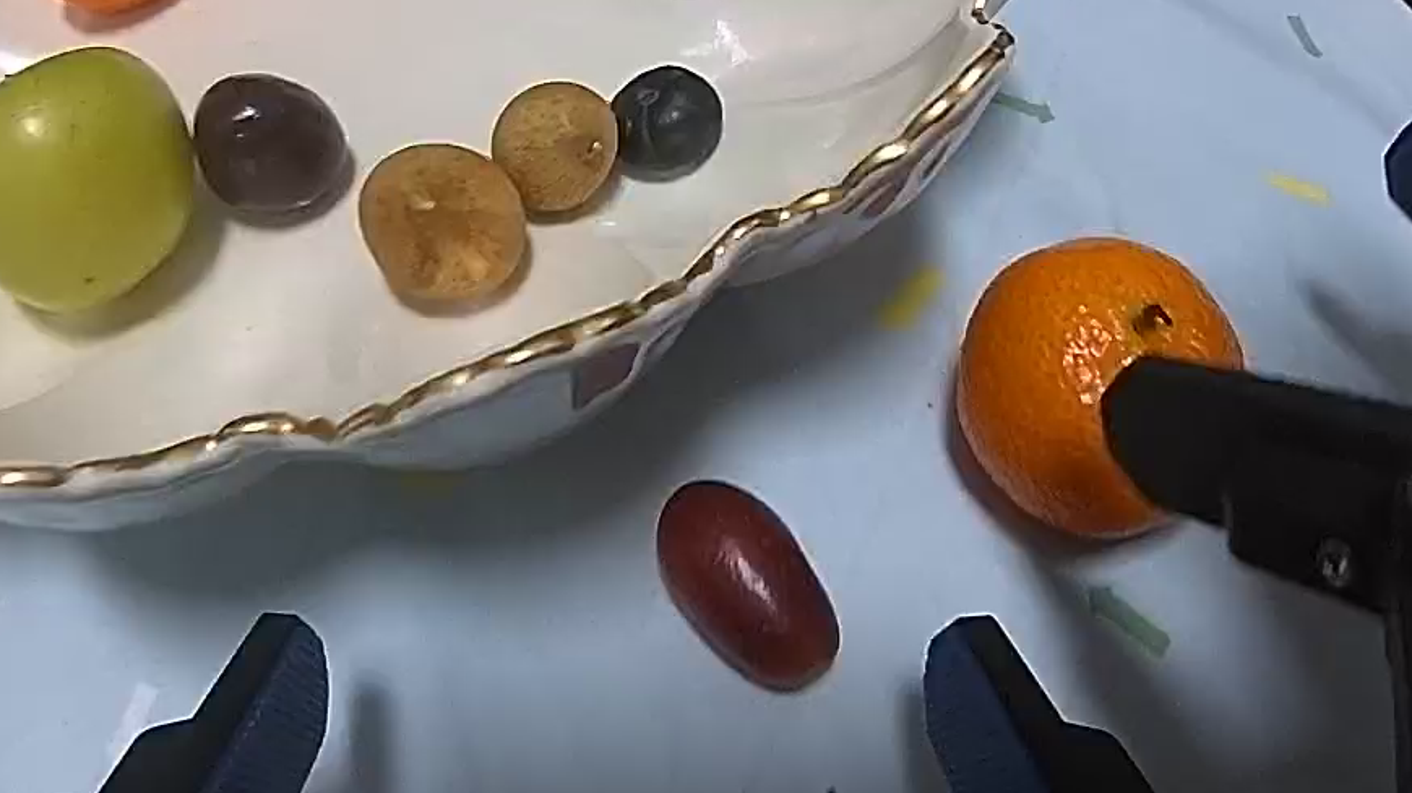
Q: If the robot finishes with the green fruit at column 67, row 174 and moves on to the dark red fruit at column 744, row 586, is its sideways motion in the image to the left or right?
A: right
Q: Turn this picture upside down. Is the dark red fruit at column 744, row 586 then on the left or right of the mandarin at column 1055, row 354?
A: right
Q: After a horizontal flip of the image, would the green fruit at column 67, row 174 sit on the left side of the mandarin at column 1055, row 354?
A: no
Q: If you crop this photo from the bottom edge upward, is the green fruit at column 67, row 174 the last of the two to be cut away, compared with the dark red fruit at column 744, row 586?
A: yes
